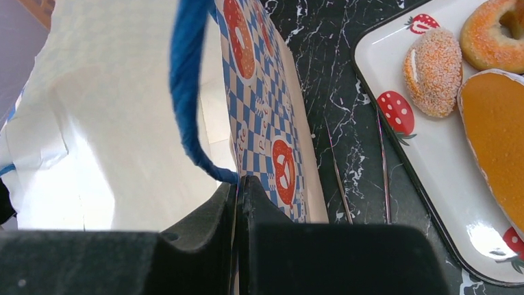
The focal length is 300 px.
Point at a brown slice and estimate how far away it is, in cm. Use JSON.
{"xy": [506, 151], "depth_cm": 29.1}
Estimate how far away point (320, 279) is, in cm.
3.1
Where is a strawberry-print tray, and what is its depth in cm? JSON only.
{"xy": [403, 164], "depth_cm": 37.4}
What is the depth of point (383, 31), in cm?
42.1
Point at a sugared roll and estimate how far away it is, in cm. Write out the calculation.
Pixel: (433, 68)
Edges: (433, 28), (433, 116)
Size in the image = 116 - 28 = 88 px
Actual size ≈ 10.8 cm
Depth = focal length · actual size / size in the image = 300 · 10.8 / 88 = 36.8 cm
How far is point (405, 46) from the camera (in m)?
0.410
